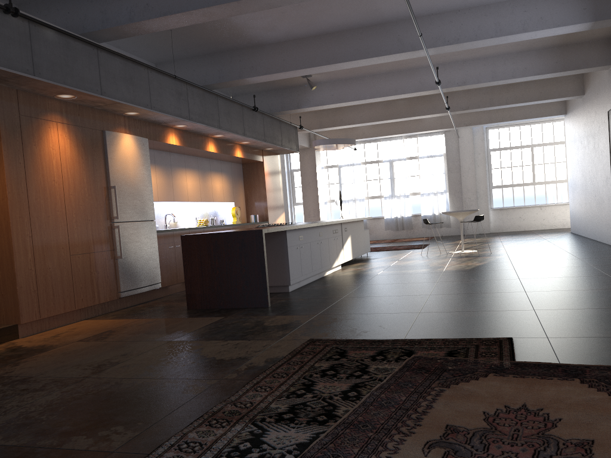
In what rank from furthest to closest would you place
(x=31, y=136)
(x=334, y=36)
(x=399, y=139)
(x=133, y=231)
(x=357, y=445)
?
(x=399, y=139)
(x=334, y=36)
(x=133, y=231)
(x=31, y=136)
(x=357, y=445)

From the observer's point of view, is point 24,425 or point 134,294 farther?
point 134,294

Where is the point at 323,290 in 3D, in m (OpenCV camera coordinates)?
(-0.06, 0.72, 7.56)

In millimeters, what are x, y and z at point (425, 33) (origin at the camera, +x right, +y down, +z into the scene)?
(1477, -3134, 8001)

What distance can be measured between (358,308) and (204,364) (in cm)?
227

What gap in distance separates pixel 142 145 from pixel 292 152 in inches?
226

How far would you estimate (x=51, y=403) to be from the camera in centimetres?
339

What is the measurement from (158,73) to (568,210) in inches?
598

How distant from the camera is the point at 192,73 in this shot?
9.14 m

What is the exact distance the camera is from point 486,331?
4404mm

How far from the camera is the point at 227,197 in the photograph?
458 inches

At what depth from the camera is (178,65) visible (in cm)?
921

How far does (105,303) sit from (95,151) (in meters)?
2.02

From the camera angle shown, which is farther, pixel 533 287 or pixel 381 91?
pixel 381 91

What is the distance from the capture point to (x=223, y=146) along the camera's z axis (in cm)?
1043

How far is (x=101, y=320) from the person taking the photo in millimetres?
6473

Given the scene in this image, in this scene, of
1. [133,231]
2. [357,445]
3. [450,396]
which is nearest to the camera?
[357,445]

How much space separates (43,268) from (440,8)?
6.38 meters

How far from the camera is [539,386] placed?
2.92 metres

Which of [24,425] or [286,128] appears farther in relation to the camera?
[286,128]

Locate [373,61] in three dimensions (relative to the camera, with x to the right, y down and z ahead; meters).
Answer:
(0.73, -2.87, 8.43)

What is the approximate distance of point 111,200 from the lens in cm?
713

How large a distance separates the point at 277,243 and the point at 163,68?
13.5ft
